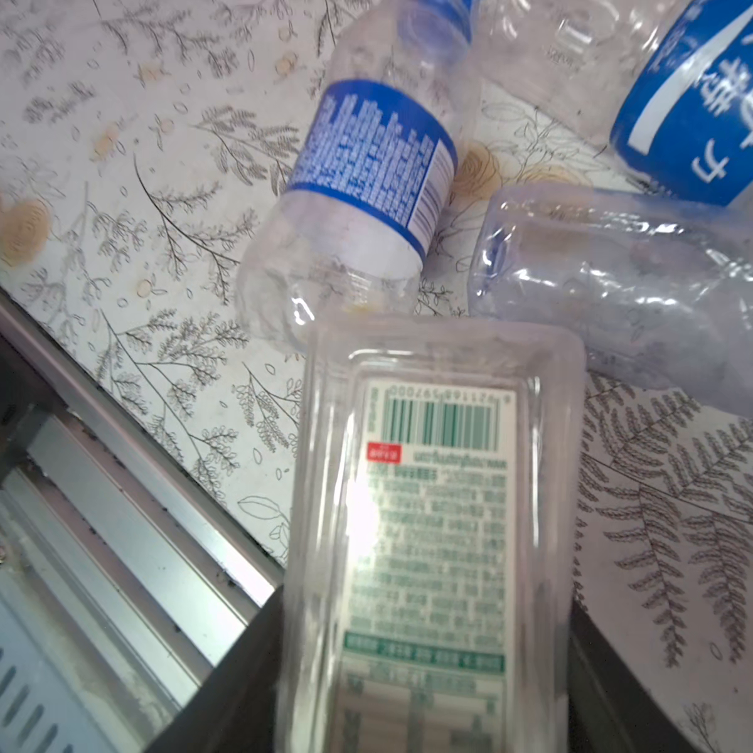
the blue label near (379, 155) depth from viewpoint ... 14.0 cm
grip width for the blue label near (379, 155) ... 5.3 cm
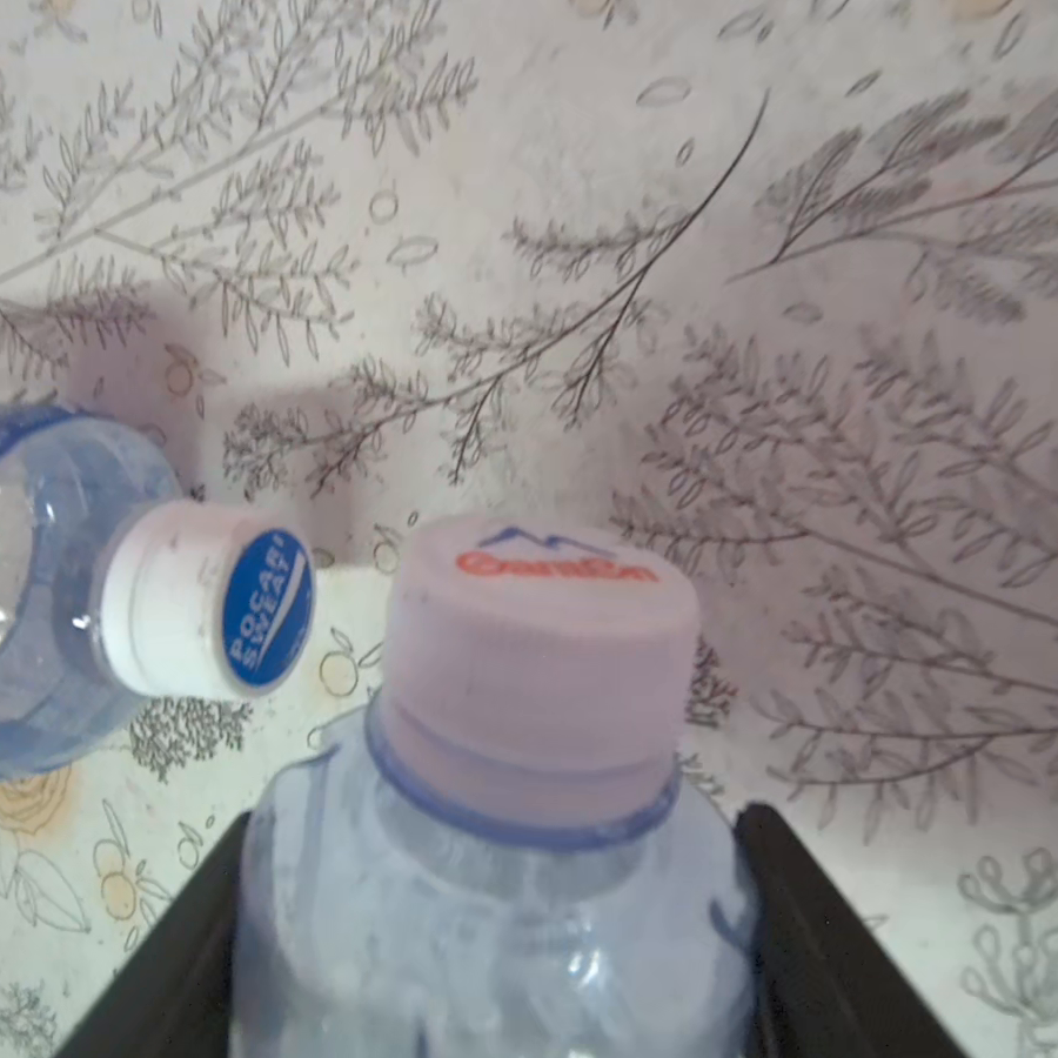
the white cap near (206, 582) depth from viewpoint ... 12.4 cm
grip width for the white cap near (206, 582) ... 3.4 cm
